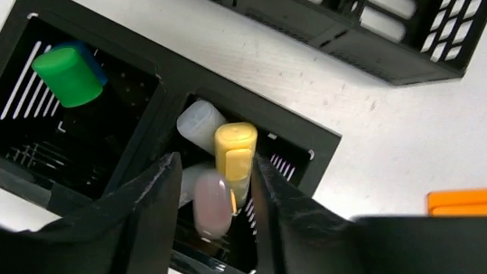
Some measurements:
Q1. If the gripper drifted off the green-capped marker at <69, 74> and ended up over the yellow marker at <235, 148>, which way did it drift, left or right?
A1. right

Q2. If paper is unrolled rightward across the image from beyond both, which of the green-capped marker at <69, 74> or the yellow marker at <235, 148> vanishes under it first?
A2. the green-capped marker

